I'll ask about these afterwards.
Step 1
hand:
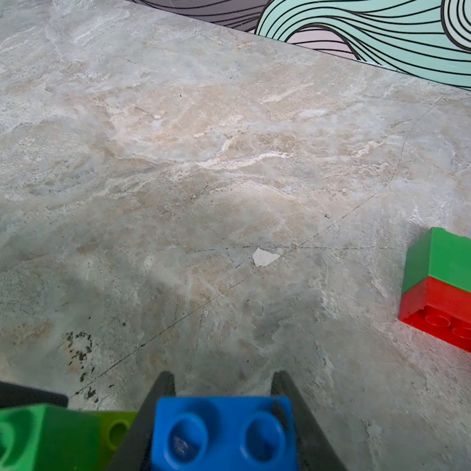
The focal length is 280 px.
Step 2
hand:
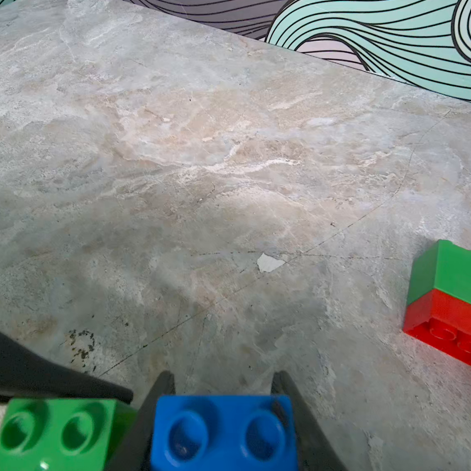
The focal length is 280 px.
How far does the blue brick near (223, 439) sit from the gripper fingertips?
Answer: about 1.5 in
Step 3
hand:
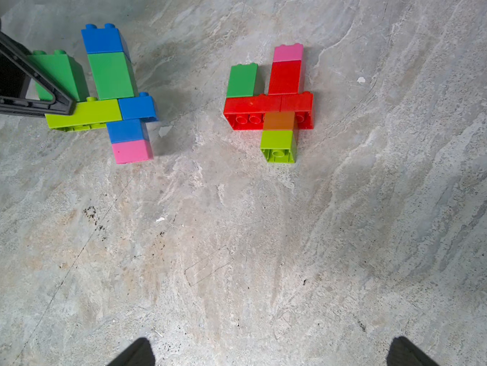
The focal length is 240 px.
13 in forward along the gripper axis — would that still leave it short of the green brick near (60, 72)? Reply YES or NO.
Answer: NO
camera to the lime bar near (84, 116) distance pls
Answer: about 9.5 in
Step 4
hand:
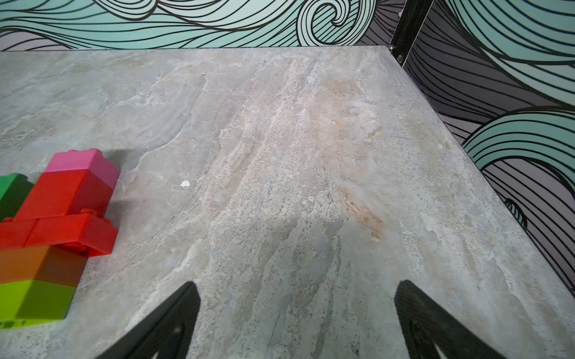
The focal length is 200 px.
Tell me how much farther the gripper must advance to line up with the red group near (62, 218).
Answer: about 1.9 in
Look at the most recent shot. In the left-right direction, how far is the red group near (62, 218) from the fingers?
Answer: 6.3 in left
